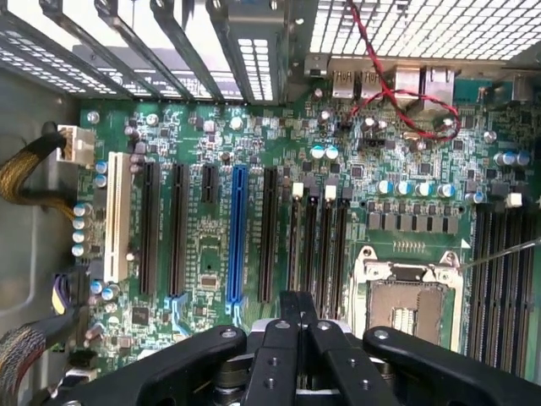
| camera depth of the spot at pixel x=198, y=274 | 23.2 cm. |
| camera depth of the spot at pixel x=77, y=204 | 23.2 cm. |
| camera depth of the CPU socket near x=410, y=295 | 22.4 cm. |
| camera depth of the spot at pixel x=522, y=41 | 16.1 cm. |
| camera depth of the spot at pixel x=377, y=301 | 22.5 cm. |
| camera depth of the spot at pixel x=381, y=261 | 22.2 cm. |
